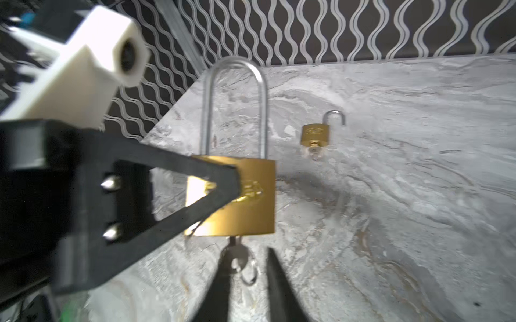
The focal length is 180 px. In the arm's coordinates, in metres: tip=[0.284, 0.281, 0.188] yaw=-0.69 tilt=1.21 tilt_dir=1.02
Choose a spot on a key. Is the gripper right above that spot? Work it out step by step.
Key: at (239, 255)
Spot straight below the gripper: (298, 295)
Error right in the image: about -0.009 m
Error up in the image: about 0.005 m
Image right, in the arm's axes = (cos(yaw), sin(yaw)) = (cos(-0.69), sin(-0.69)) = (0.771, -0.637)
Image up, in the arm's axes = (-sin(yaw), cos(yaw)) = (0.637, 0.771)
Move = error right * image right + error up * image up = -0.009 * (0.771, -0.637) + 0.005 * (0.637, 0.771) = (-0.004, 0.010) m
New position = tip + move = (0.284, 0.281) + (-0.004, 0.010) = (0.280, 0.291) m
Length of the move = sqrt((-0.004)^2 + 0.010^2) = 0.011 m
Lined up (within 0.02 m)? 0.011 < 0.02, so yes
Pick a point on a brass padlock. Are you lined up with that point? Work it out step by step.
Brass padlock: at (245, 195)
Spot straight below the gripper: (298, 295)
Error right in the image: about 0.001 m
Error up in the image: about 0.032 m
Image right, in the arm's axes = (cos(yaw), sin(yaw)) = (cos(-0.69), sin(-0.69)) = (0.771, -0.637)
Image up, in the arm's axes = (-sin(yaw), cos(yaw)) = (0.637, 0.771)
Move = error right * image right + error up * image up = 0.001 * (0.771, -0.637) + 0.032 * (0.637, 0.771) = (0.021, 0.024) m
New position = tip + move = (0.284, 0.281) + (0.021, 0.024) = (0.305, 0.305) m
Length of the move = sqrt(0.021^2 + 0.024^2) = 0.032 m
Lined up (within 0.02 m)? 0.032 >= 0.02, so no
